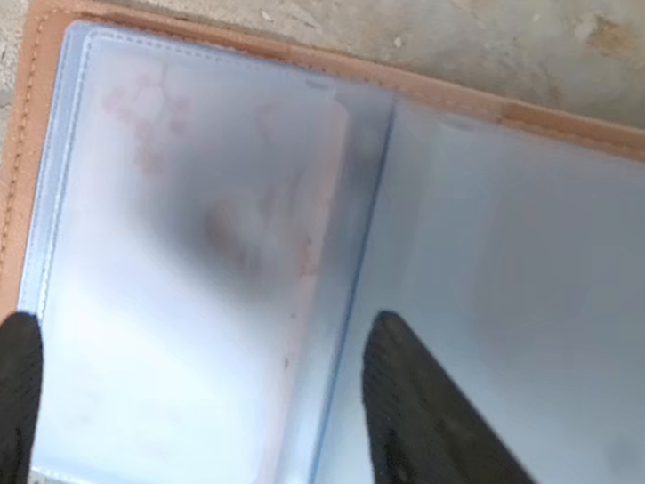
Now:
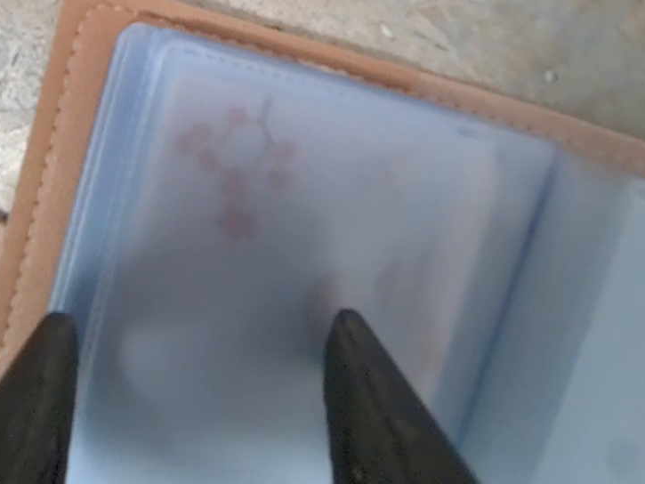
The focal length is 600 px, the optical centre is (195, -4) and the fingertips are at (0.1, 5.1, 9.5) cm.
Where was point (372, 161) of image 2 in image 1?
[245, 111]
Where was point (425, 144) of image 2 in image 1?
[284, 96]
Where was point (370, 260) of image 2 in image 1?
[252, 188]
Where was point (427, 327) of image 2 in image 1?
[302, 241]
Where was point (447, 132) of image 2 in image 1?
[300, 86]
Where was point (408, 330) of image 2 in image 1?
[287, 243]
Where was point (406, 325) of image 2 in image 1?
[285, 239]
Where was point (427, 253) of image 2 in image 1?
[296, 181]
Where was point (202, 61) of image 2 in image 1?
[121, 44]
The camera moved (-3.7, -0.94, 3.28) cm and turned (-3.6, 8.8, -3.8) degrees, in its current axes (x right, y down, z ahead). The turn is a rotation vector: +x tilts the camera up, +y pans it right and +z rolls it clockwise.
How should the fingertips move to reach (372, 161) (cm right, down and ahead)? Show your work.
Match in image 1: (245, 111)
Lens distortion: small
Corrected for the turn = (245, 111) rotated by (3.6, -8.8, 3.8) degrees = (146, 72)
Disparity in x = 146 − 372 = -226 px
Pixels from centre = 146 − 195 = -49 px
Depth = (focal length × move right − pixels from centre × move ahead) ÷ disparity = (600 × (-3.7) − (-49) × 3.28) ÷ (-226) = (-2220 − (-160.72)) ÷ (-226) = -2059.28 ÷ (-226) = 9.1 cm
Right of the camera ≈ 2.7 cm
Down from the camera ≈ 2.3 cm
Offset = (right, down, depth) − fingertips = (2.7, 2.3, 9.1) − (0.1, 5.1, 9.5) = (2.6, -2.8, -0.4) cm
Is that point where the fingertips would close? no
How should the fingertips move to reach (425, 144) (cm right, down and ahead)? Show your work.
Match in image 1: (284, 96)
Lens distortion: small
Corrected for the turn = (284, 96) rotated by (3.6, -8.8, 3.8) degrees = (185, 59)
Disparity in x = 185 − 425 = -240 px
Pixels from centre = 185 − 195 = -10 px
Depth = (focal length × move right − pixels from centre × move ahead) ÷ disparity = (600 × (-3.7) − (-10) × 3.28) ÷ (-240) = (-2220 − (-32.8)) ÷ (-240) = -2187.2 ÷ (-240) = 9.1 cm
Right of the camera = (x − centre x) × depth ÷ focal length = (425 − 195) × 9.1 ÷ 600 = 3.5 cm
Down from the camera = (y − centre y) × depth ÷ focal length = (144 − (-4)) × 9.1 ÷ 600 = 2.2 cm
Offset = (right, down, depth) − fingertips = (3.5, 2.2, 9.1) − (0.1, 5.1, 9.5) = (3.4, -2.9, -0.4) cm
Is that point where the fingertips would close? no
